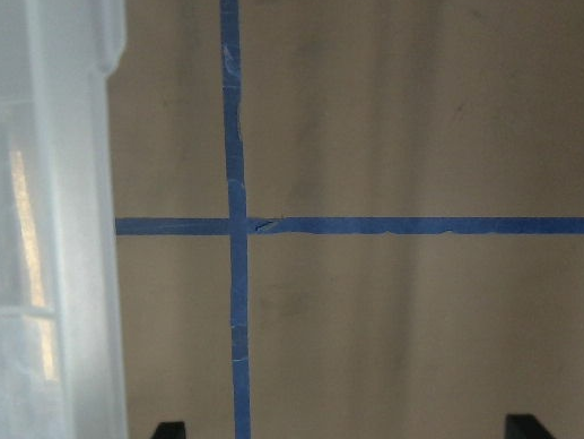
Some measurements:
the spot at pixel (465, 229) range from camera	0.30 m
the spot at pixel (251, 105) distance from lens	0.28 m
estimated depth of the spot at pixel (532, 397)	0.33 m
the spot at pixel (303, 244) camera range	0.30 m
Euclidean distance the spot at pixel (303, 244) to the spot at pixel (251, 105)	0.08 m
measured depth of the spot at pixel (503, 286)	0.31 m
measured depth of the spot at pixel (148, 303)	0.31 m
